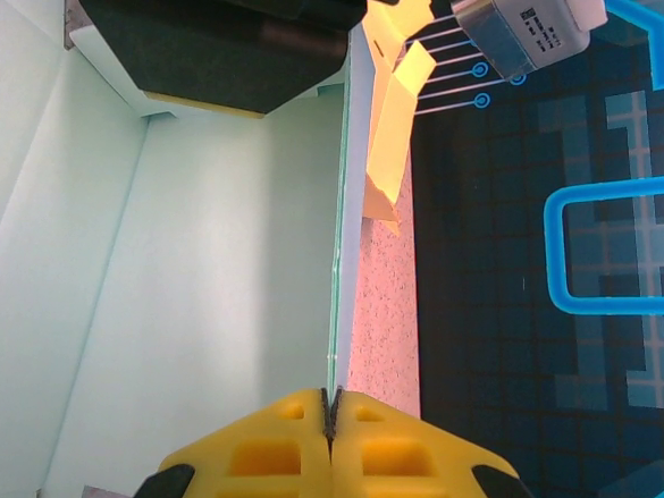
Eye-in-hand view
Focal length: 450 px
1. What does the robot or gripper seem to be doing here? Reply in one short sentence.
It seems to be gripping or reaching for the edge of a pale, open box or bin.
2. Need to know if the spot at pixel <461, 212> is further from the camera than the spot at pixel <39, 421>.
yep
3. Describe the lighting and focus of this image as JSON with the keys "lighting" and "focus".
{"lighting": "bright on the pale left side, dark on the right side", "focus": "mostly sharp"}
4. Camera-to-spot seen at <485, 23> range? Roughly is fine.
11 cm
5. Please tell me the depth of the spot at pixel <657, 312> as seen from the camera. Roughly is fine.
43 cm
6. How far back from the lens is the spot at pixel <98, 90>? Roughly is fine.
18 cm
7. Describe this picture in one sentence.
A yellow gripper is at the edge of a pale box-like container, with a pink speckled surface, a yellow folded piece, a silver and white object and a dark area with bright blue outlines to the right.
